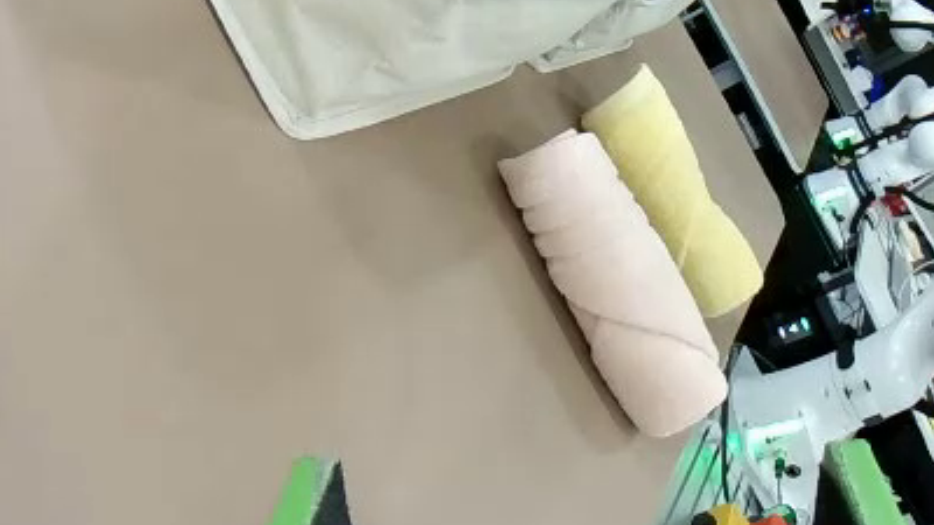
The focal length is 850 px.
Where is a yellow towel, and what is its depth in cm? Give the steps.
Location: (636, 124)
Opposite edges: (615, 94), (745, 299)
Apparent span = sqrt((745 - 615)^2 + (299 - 94)^2) = 243 px
Actual span: about 21.0 cm
Distance = focal length * actual span / apparent span = 850 * 21.0 / 243 = 73.5 cm
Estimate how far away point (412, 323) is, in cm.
43.4
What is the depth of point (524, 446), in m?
0.467
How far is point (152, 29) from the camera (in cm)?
35.8
